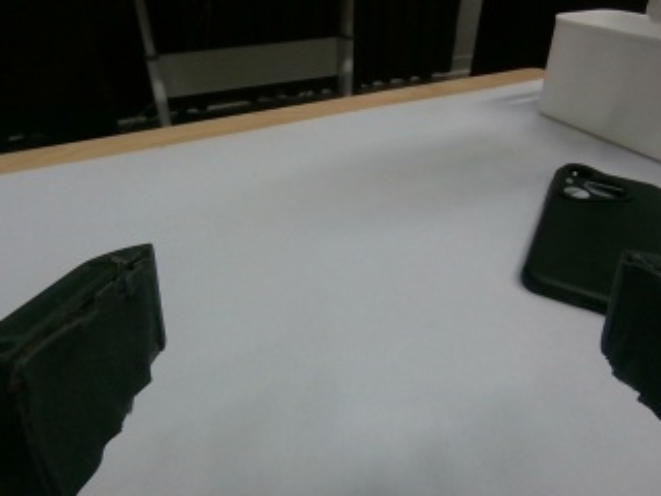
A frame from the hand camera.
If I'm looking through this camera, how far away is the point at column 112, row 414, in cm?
7.2
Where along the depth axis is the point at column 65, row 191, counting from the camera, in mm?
335
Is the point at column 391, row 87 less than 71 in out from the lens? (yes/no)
No.
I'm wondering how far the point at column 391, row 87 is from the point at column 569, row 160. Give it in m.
2.396
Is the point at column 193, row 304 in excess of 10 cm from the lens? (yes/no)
Yes.
